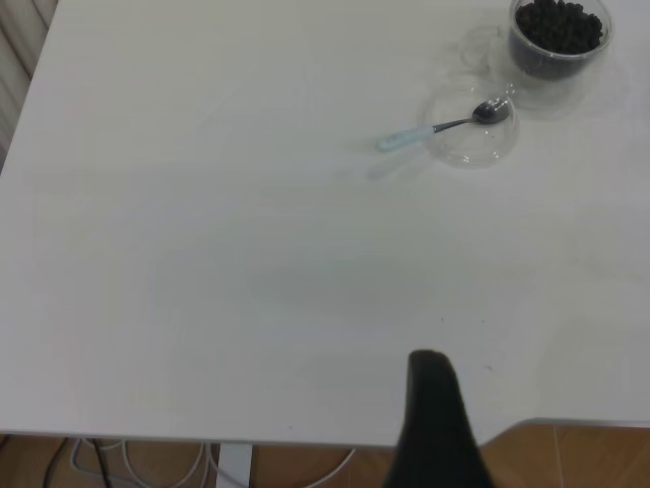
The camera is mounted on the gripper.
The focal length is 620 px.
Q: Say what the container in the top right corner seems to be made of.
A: It seems to be made of clear glass or plastic.
Q: please estimate depth for point (430, 222)
In cm, please.
A: 52.1
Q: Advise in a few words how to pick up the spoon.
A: Grip its handle gently.
Q: What's the depth of the spoon at pixel (438, 127) in this frame? In cm, please.
A: 55.9
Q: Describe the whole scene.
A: A mostly empty white table is seen from above, with a clear container of small dark pieces near the top right. A spoon with a pale blue handle rests on a clear round dish or lid beside it. A dark gripper part pokes in from the bottom, and cables lie on the brown floor beyond the table's edge.
